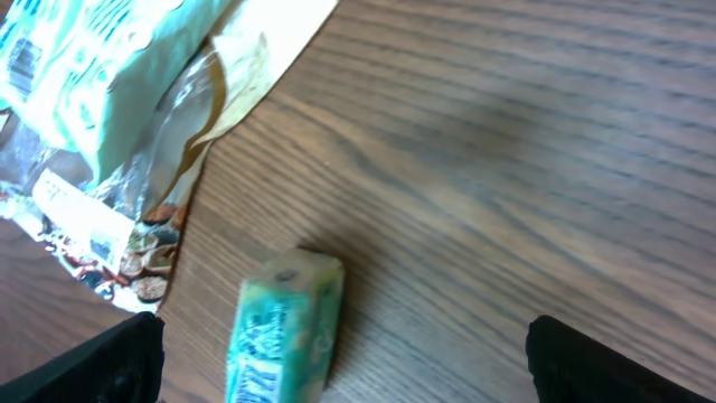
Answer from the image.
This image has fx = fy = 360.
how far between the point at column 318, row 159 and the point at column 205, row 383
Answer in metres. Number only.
0.145
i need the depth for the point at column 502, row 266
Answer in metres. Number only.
0.143
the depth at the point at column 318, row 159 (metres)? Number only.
0.168
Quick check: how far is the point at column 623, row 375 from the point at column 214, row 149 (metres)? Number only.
0.184
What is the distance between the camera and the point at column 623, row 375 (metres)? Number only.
0.064
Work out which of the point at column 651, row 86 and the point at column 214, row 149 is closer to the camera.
point at column 651, row 86
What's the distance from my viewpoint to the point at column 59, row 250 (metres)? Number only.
0.199
